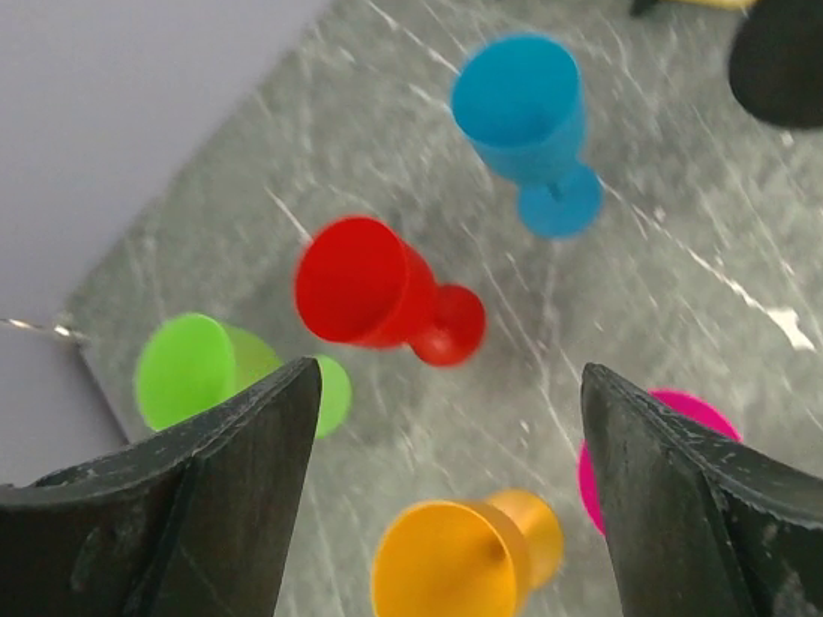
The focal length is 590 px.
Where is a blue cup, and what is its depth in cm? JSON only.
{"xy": [517, 104], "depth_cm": 42.7}
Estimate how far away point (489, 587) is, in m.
0.39
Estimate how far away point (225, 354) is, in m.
0.46
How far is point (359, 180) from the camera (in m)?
0.59
